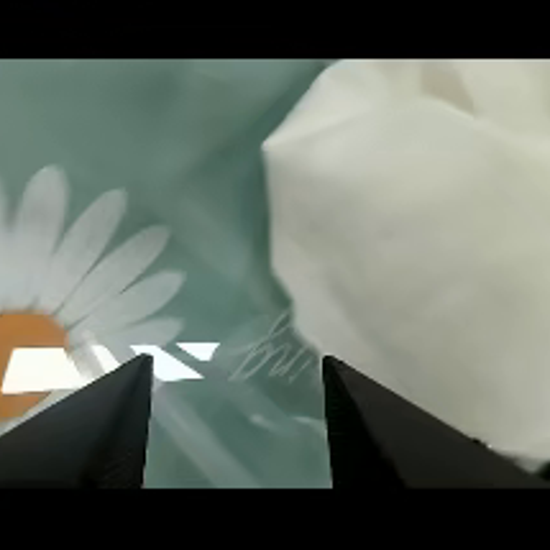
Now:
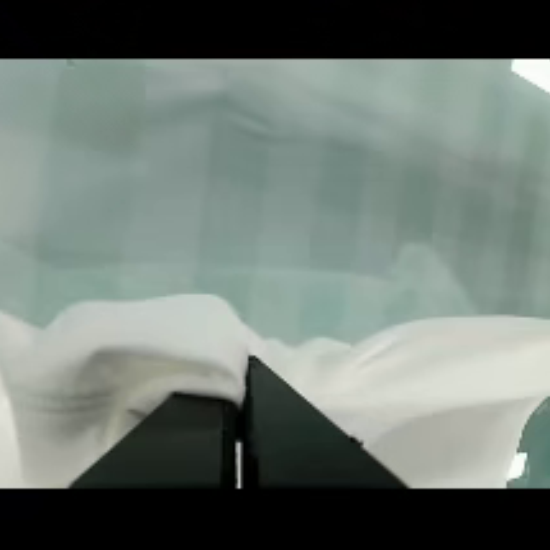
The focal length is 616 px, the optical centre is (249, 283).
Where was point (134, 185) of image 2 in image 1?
out of view
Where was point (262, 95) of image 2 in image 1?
out of view
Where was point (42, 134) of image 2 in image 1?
out of view
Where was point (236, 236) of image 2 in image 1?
out of view
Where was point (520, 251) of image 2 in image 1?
out of view
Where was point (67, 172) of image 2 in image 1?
out of view
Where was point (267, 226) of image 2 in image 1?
out of view
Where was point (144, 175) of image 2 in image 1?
out of view
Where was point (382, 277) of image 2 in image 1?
out of view
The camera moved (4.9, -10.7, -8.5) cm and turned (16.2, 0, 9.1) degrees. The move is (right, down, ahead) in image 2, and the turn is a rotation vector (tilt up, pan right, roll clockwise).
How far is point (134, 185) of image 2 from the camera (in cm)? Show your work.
Same point in image 1: out of view, so can't triangulate
Estimated depth ≈ 27.7 cm
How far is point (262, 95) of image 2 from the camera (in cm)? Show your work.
Same point in image 1: out of view, so can't triangulate
Estimated depth ≈ 31.9 cm
